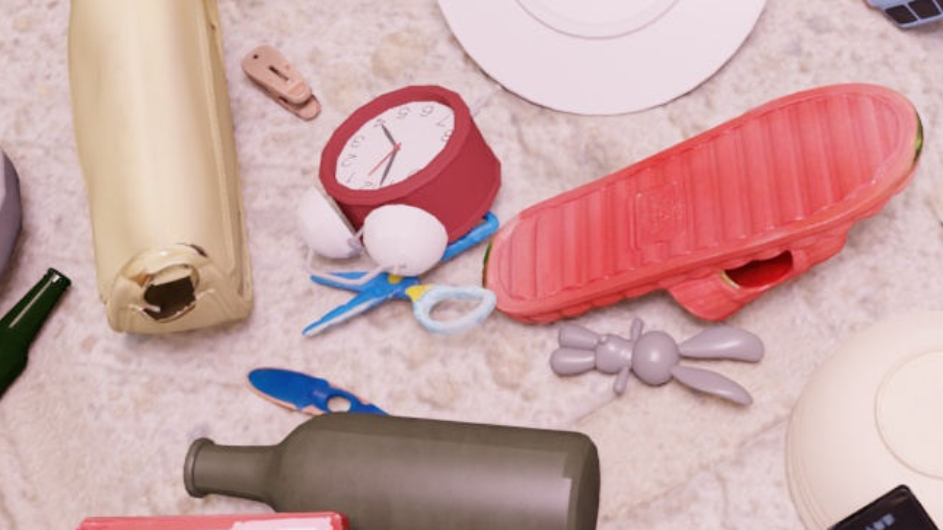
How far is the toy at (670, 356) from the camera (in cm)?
71.1
